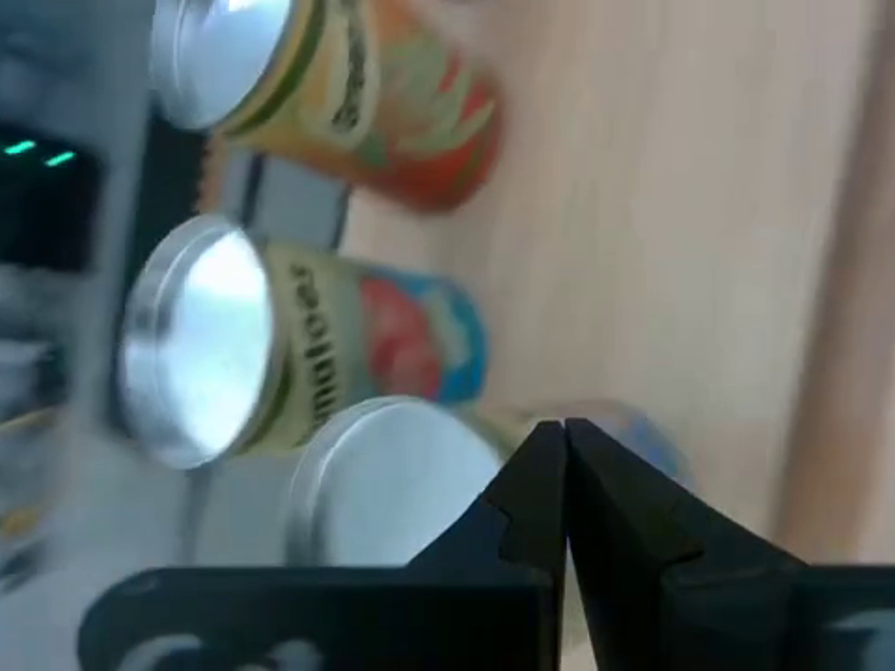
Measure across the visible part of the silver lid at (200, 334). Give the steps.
Physical size ≈ 6.9 cm
Opposite edges: (200, 217), (200, 465)
Apparent size = 465 − 217 = 248 px
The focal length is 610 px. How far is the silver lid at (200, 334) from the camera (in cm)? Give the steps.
Depth = focal length × physical size ÷ apparent size = 610 × 6.9 ÷ 248 = 17.0 cm
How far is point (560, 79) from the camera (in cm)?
23.0
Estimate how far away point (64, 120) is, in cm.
231.3
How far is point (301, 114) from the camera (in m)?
0.169
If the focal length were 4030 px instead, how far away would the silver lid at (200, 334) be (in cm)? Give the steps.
Depth = focal length × physical size ÷ apparent size = 4030 × 6.9 ÷ 248 = 112.1 cm
